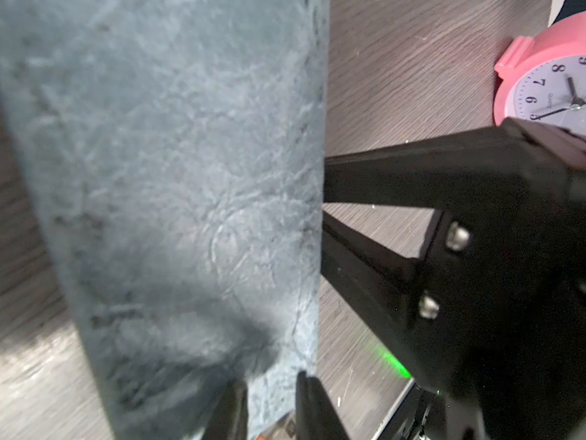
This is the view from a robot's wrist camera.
Input: Work out how much farther the pink clock at (561,82) lies from the camera than the surface at (414,317) does. [meters] Number only.
Output: 0.168
Input: Next: the surface at (261,65) or the surface at (422,80), which is closer to the camera?
Output: surface at (261,65)
Input: Please determine whether the surface at (415,94) is closer to the camera than the surface at (306,122).
Output: nope
Input: What distance separates the surface at (380,324) from the camera in meters? Number only.
Output: 0.096
Input: How far is the surface at (264,268) from where the picture was taken in meters? Number only.
Output: 0.083
Input: Next, the distance between the surface at (422,80) and the pink clock at (561,82). [meters] Number only.
Output: 0.141
